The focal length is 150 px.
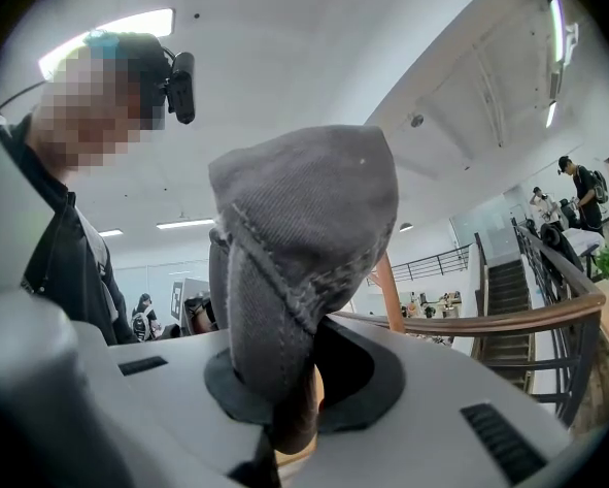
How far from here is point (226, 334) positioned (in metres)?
0.070

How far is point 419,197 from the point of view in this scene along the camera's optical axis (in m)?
3.601

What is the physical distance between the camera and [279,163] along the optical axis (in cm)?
6.4

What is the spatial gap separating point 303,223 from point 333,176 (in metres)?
0.027

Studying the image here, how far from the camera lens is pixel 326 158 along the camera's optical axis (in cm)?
6.7

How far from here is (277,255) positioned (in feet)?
0.201

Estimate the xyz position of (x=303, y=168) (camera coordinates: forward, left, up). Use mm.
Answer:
(64, 1, 33)

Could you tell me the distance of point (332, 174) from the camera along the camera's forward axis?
6.8 centimetres

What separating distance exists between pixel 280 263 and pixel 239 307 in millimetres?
24

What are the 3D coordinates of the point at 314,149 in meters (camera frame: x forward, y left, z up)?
(0.066, -0.005, 0.045)

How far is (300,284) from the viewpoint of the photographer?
6.6cm

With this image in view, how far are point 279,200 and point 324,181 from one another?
22mm

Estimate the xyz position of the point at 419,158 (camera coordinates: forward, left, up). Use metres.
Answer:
(2.501, -2.373, 1.769)

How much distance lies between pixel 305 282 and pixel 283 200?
0.036 metres

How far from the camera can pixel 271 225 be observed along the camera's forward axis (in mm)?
60

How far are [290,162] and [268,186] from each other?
0.015 metres

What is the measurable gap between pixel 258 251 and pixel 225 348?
0.049 m

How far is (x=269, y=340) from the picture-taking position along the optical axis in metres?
0.058
